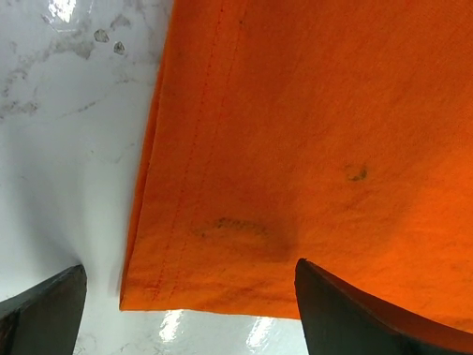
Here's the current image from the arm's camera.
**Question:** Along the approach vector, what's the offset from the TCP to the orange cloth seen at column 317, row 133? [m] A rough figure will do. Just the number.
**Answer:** 0.02

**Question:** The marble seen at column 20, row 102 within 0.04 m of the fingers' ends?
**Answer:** no

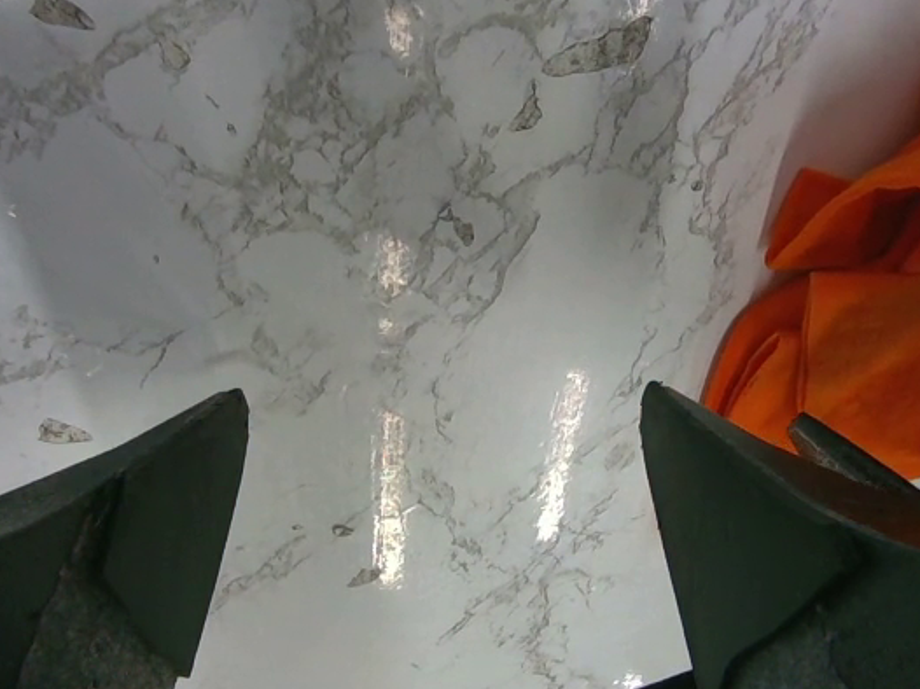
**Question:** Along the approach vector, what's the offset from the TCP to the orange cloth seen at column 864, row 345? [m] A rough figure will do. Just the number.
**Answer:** 0.04

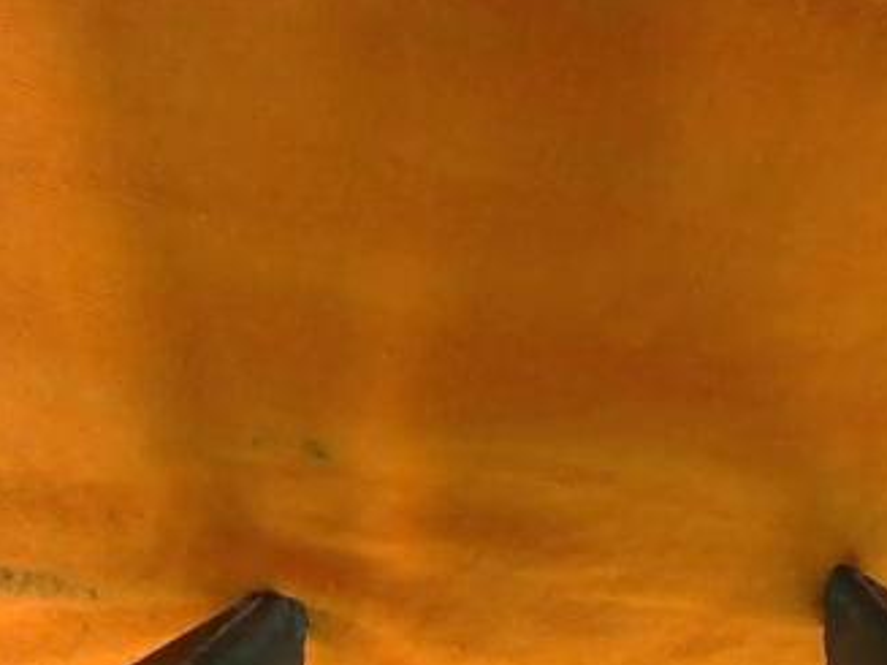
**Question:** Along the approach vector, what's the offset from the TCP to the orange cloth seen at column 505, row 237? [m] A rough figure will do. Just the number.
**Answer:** 0.01

